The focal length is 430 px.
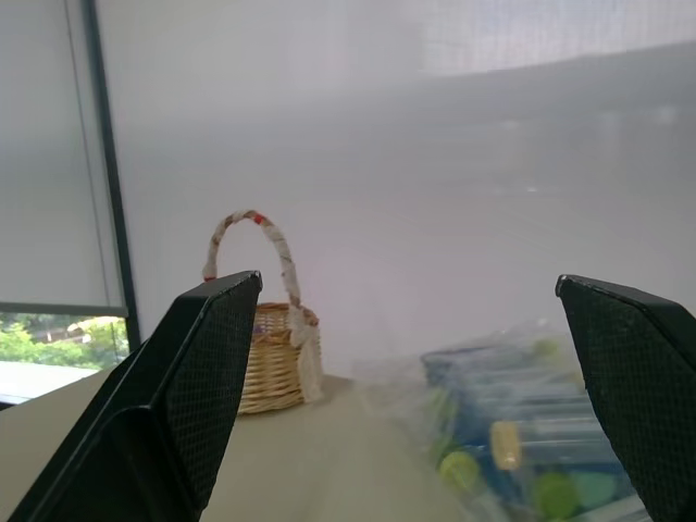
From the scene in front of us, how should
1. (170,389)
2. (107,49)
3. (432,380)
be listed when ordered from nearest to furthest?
(170,389) < (432,380) < (107,49)

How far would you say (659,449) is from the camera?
6.9cm

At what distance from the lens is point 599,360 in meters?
0.085

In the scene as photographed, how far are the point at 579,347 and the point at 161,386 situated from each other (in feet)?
0.278

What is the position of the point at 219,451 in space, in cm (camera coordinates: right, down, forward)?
(-2.1, 3.3, 7.4)

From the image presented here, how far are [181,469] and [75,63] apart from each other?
117.2cm

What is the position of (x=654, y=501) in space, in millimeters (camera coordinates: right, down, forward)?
(52, 40, 70)

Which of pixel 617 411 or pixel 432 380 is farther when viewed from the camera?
pixel 432 380

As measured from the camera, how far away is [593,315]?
8.8 cm

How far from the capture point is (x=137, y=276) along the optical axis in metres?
1.054

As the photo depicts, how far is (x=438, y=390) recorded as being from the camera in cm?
41.9

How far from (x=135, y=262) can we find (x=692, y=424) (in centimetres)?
112.9

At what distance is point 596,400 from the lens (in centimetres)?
8.7

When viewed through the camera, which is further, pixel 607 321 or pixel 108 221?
pixel 108 221

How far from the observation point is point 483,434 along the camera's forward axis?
33.5cm

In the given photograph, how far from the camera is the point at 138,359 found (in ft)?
0.206

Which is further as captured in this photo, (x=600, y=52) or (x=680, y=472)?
(x=600, y=52)

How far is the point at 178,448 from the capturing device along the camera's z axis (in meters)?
0.061

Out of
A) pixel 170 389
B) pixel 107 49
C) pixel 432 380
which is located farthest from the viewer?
pixel 107 49

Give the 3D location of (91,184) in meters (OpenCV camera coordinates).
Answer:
(-0.603, -0.187, 1.024)

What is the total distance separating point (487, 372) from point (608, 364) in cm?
31.4

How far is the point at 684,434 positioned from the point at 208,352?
75 mm

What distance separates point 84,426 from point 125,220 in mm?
1091
